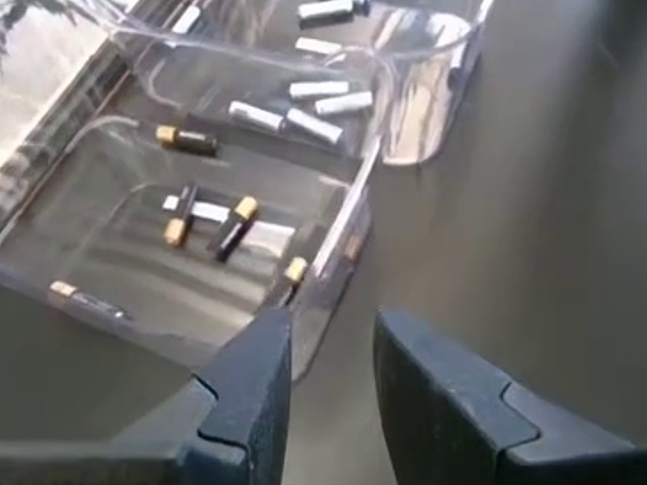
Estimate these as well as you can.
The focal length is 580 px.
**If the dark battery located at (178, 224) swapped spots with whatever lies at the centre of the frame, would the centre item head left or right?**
Left.

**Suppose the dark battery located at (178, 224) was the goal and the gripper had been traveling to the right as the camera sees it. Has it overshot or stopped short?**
Overshot.

